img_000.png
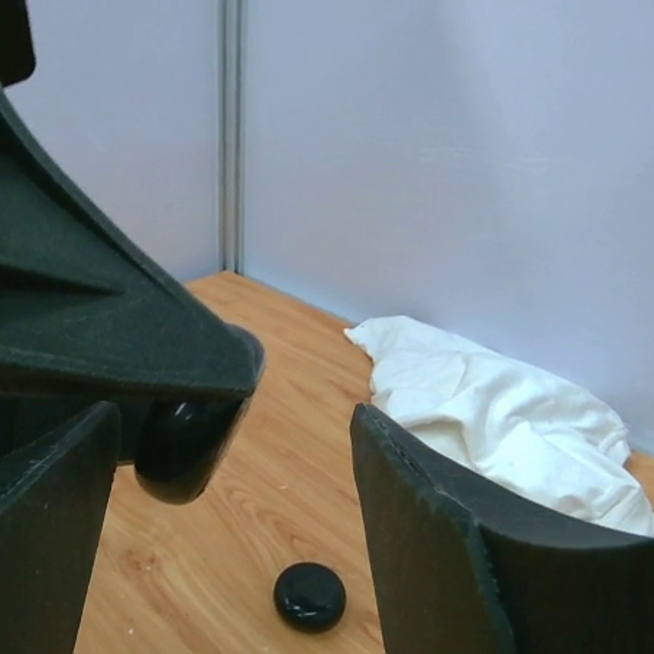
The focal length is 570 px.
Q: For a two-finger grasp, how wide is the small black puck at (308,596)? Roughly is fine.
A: Around 5 centimeters, I'd say.
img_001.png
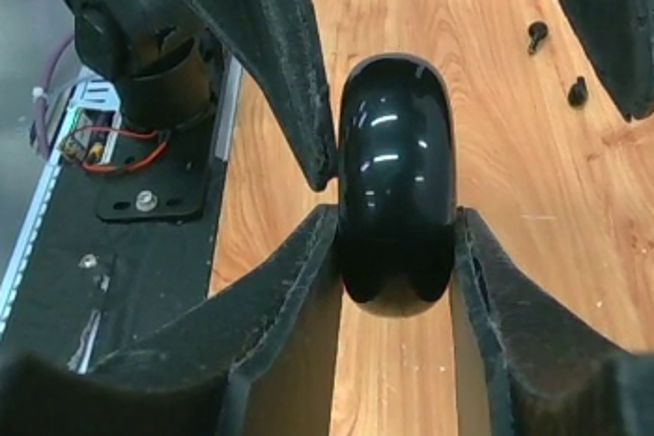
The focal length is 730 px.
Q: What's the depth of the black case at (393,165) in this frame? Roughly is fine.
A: 12 centimeters, roughly.
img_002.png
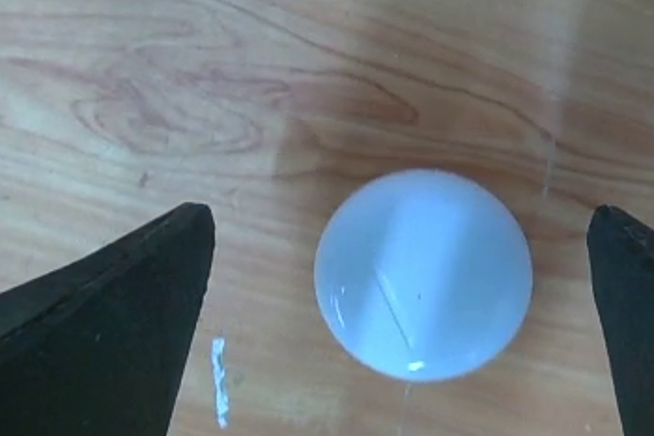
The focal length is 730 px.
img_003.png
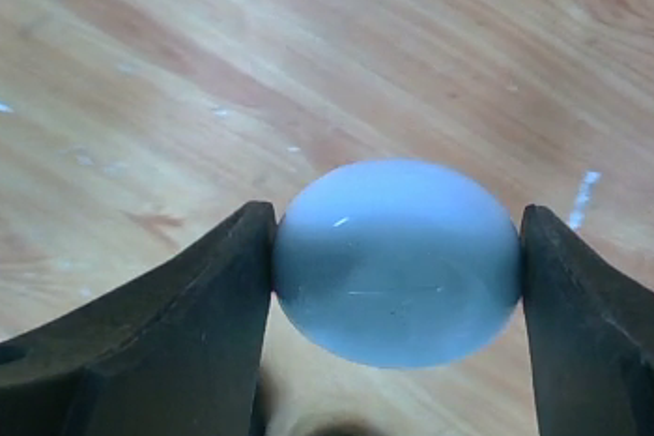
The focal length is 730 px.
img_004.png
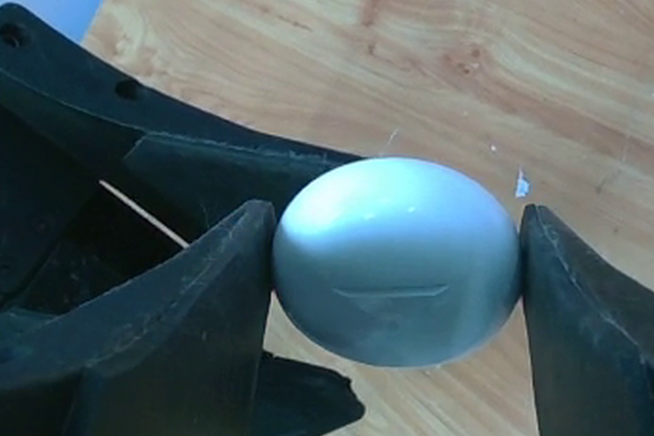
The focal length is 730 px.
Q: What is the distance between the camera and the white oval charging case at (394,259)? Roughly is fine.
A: The camera is 13 centimeters from the white oval charging case at (394,259).
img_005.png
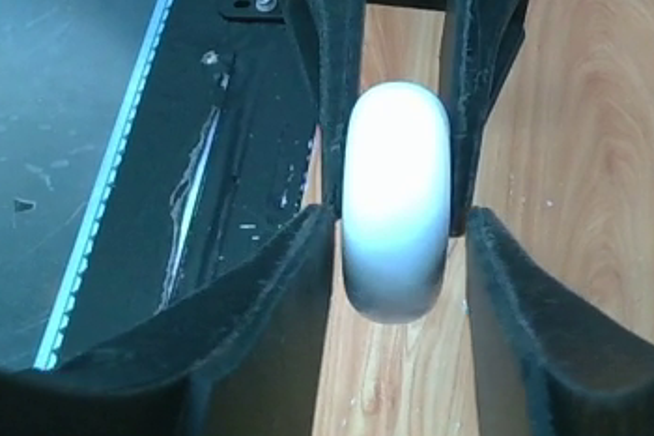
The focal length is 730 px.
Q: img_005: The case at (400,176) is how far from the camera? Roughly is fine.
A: Its depth is about 13 centimeters.
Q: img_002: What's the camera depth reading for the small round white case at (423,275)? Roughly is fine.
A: The camera is 16 centimeters from the small round white case at (423,275).
